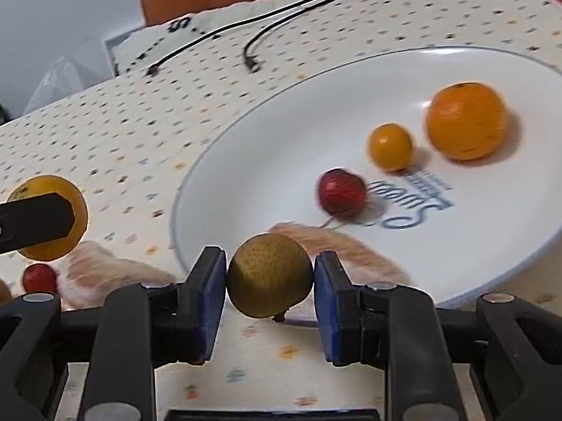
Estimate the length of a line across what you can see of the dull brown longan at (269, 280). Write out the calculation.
Physical size ≈ 2.1 cm
Opposite edges: (264, 318), (276, 234)
Size in pixels = √((276 − 264)² + (318 − 234)²) = 85 px
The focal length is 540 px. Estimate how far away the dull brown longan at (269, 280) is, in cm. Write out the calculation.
Distance from the camera = focal length × physical size / size in pixels = 540 × 2.1 / 85 = 13.3 cm
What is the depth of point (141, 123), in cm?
48.6
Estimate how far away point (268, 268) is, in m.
0.126
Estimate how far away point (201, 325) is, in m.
0.095
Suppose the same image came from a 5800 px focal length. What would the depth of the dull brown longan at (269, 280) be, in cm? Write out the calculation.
Distance from the camera = focal length × physical size / size in pixels = 5800 × 2.1 / 85 = 143.3 cm
